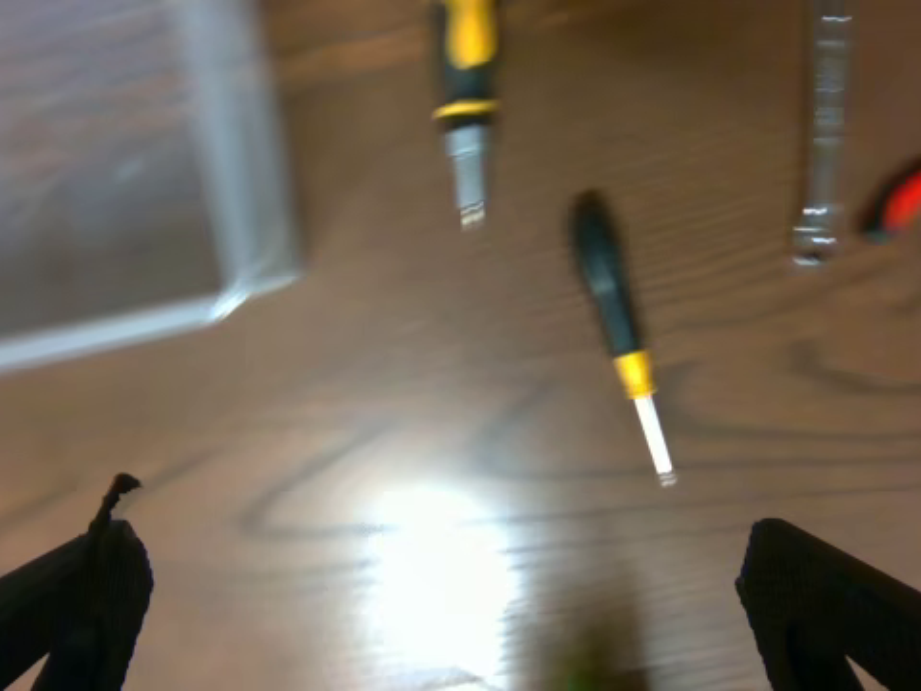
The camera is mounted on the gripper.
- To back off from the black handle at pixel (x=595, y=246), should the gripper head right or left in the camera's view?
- Left.
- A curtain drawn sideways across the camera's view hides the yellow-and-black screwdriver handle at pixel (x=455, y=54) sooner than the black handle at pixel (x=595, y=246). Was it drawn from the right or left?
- Left.
